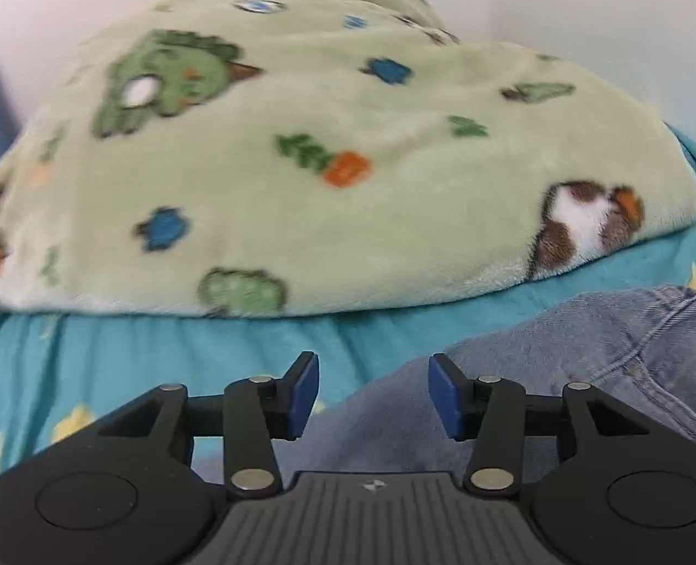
the depth at the point at x=544, y=126 (inches)?
Answer:
12.0
What's the distance from my viewpoint to the point at x=592, y=86 (inches)?
Answer:
13.4
What's the camera depth reading for the point at x=430, y=294 (inches)?
Answer:
11.4
Camera-to-point at x=485, y=62 range (inches)?
Answer:
17.0
Need the closer of the point at x=176, y=200 and the point at x=442, y=299 to the camera.
Answer:
point at x=442, y=299
